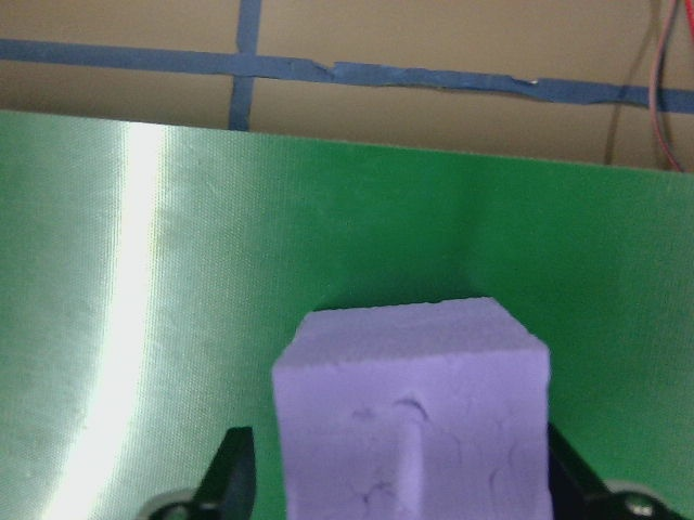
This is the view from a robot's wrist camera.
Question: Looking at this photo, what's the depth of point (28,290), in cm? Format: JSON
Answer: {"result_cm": 17.8}

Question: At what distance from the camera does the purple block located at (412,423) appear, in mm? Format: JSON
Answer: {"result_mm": 123}

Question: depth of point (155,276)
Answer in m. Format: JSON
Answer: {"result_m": 0.174}

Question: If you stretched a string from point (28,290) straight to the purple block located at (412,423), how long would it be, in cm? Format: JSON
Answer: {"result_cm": 14.4}

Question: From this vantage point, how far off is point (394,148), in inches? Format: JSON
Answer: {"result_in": 6.3}

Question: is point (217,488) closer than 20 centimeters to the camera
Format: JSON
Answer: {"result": true}

